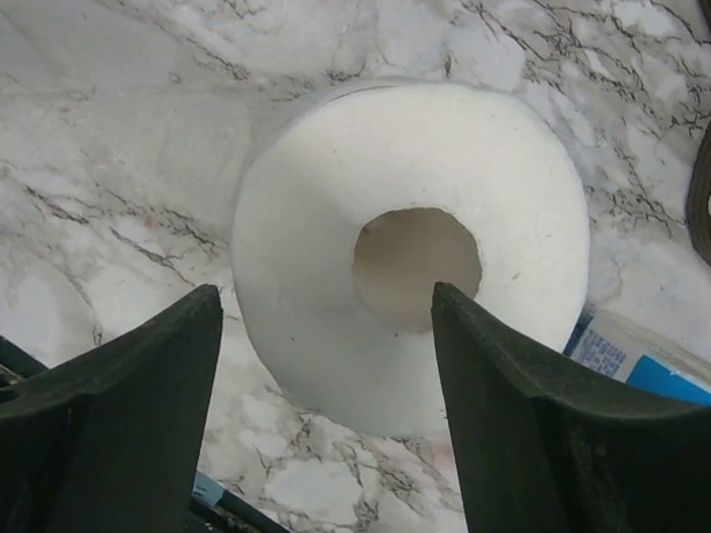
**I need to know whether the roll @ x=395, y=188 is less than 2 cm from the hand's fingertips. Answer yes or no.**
No.

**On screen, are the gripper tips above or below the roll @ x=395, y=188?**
Below.

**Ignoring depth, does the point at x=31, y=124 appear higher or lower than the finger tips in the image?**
Higher.

